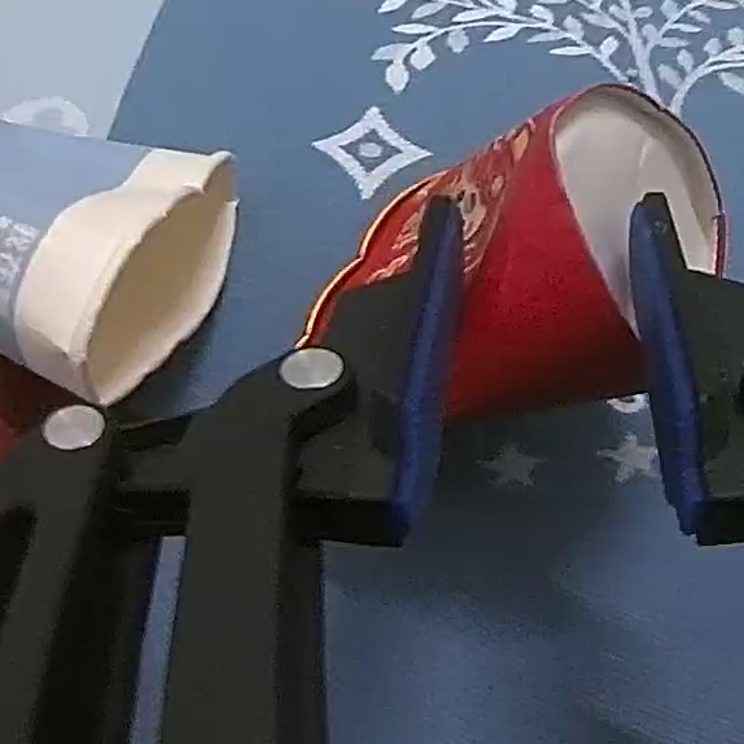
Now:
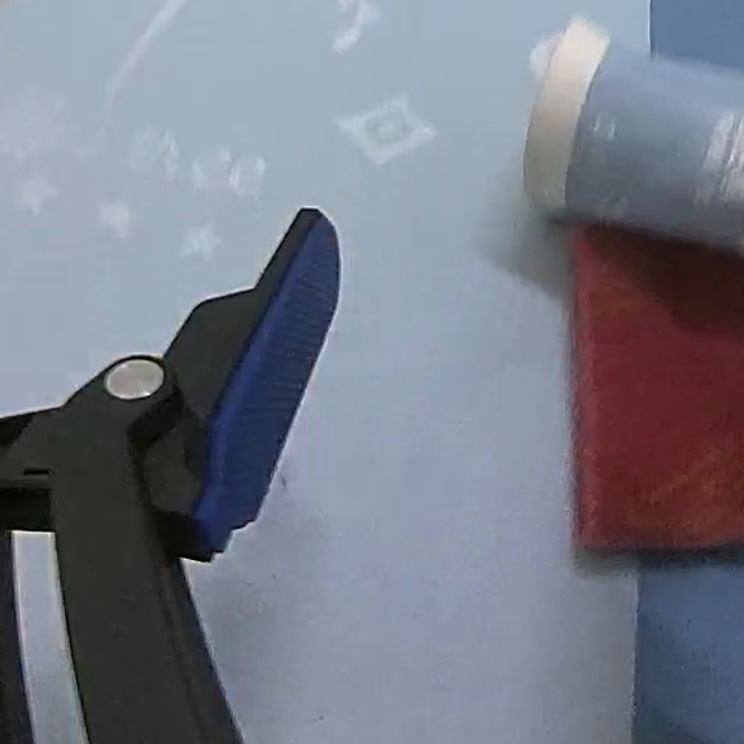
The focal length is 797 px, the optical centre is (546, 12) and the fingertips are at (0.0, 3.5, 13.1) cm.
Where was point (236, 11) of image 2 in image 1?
out of view
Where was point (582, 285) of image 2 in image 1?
out of view
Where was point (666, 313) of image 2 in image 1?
[7, 430]
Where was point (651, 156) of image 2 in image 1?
out of view
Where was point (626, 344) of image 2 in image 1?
out of view
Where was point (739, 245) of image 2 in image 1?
[26, 363]
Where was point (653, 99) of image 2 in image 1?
out of view
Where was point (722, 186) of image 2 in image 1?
out of view
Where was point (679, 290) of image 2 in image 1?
[28, 407]
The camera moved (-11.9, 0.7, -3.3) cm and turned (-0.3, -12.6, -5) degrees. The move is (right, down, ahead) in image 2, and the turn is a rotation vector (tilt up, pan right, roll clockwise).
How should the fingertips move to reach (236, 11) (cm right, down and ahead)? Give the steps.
Match in image 1: out of view, so can't triangulate
Estimated depth ≈ 27.3 cm
Right of the camera ≈ -11.2 cm
Down from the camera ≈ 0.0 cm
Offset = (right, down, depth) - fingertips = (-11.2, 0.0, 27.3) - (0.0, 3.5, 13.1) = (-11.2, -3.5, 14.2) cm
Would the fingertips close on that exact spot? no
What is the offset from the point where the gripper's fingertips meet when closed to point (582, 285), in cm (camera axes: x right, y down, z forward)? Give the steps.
Match in image 1: out of view, so can't triangulate
Estimated depth ≈ 18.2 cm
Right of the camera ≈ 0.9 cm
Down from the camera ≈ 6.5 cm
Offset = (right, down, depth) - fingertips = (0.9, 6.5, 18.2) - (0.0, 3.5, 13.1) = (0.9, 3.0, 5.1) cm
Would the fingertips close on that exact spot? no
